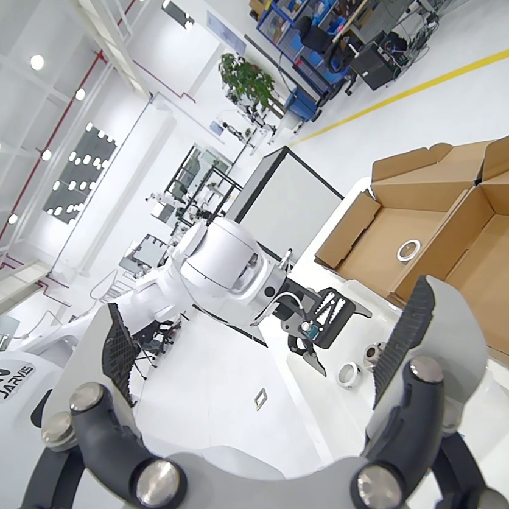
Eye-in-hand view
estimated width of the green plant = 0.59 meters
real length of the green plant = 0.96 meters
depth order the green plant vs the washer box @ (417, 187) - farther = the green plant
